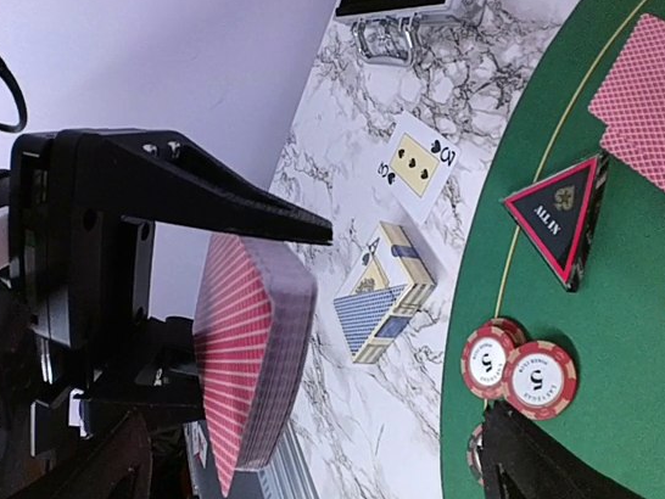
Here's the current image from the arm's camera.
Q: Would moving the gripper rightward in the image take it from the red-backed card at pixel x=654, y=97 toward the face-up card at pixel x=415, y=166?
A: No
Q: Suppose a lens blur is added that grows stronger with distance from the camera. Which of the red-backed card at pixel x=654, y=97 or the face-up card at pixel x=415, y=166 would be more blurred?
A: The face-up card
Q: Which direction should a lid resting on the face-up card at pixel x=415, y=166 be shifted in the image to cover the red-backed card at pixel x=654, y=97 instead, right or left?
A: Right
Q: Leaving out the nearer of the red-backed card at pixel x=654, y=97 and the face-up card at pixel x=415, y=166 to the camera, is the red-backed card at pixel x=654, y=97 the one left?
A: No
